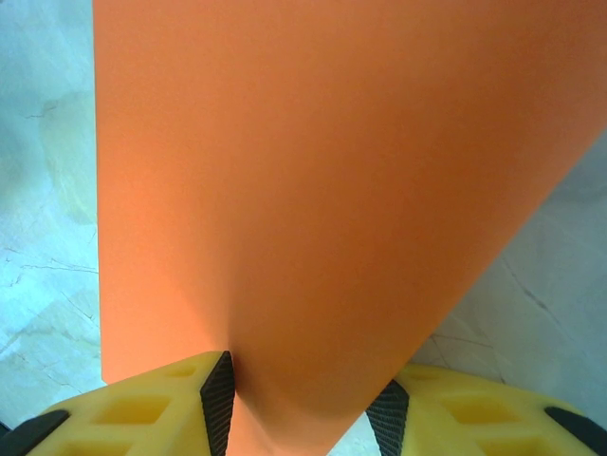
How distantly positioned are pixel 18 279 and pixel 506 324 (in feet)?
0.624

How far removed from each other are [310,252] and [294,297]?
0.012 metres

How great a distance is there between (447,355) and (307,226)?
4.0cm

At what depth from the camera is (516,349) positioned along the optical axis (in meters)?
0.069

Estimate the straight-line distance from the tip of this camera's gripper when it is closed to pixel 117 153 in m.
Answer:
0.072

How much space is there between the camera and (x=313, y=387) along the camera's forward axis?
85mm

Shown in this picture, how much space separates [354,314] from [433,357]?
22mm

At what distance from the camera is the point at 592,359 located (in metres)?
0.063

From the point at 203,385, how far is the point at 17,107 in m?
0.096

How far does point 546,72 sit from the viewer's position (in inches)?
1.83

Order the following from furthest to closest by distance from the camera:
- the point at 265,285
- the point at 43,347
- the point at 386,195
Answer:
the point at 43,347 > the point at 265,285 > the point at 386,195

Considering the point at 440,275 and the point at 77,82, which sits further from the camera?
the point at 77,82

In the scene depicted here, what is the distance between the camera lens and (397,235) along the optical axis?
62 millimetres

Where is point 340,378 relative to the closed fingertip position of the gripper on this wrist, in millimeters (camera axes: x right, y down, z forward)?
(8, -3, -12)

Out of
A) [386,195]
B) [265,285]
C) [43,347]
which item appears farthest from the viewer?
[43,347]

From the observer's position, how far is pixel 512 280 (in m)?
0.063

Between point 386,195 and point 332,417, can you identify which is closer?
point 386,195

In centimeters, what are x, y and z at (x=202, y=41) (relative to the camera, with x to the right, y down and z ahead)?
(-1.7, -3.4, 6.7)

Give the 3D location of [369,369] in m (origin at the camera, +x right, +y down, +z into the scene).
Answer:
(0.015, 0.029, 0.077)

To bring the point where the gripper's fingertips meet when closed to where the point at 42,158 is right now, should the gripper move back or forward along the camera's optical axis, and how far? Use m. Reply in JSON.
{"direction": "forward", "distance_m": 0.019}

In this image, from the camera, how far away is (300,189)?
0.068 m

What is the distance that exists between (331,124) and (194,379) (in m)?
0.056

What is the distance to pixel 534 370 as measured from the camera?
0.069 meters

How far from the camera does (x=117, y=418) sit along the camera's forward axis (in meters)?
0.066

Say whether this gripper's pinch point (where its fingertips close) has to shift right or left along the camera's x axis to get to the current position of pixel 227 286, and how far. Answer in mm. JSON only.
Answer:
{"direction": "left", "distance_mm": 19}

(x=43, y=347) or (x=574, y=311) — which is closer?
(x=574, y=311)

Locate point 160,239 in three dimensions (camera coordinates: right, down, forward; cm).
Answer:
(-3.6, 0.3, 9.7)
